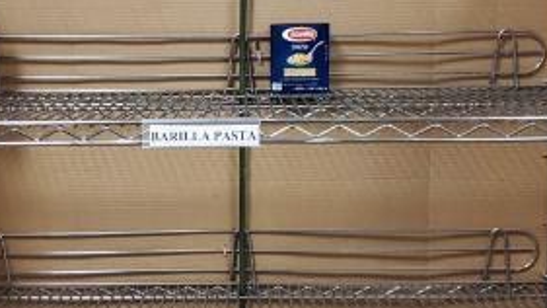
the printed label on shelf at pixel column 201, row 133 z-depth ... 1.39 m
real length of the printed label on shelf at pixel column 201, row 133 ... 0.16 m
estimated 3D distance, the metal wire shelving unit at pixel column 248, row 106 to the printed label on shelf at pixel column 201, row 133 ... 0.17 m
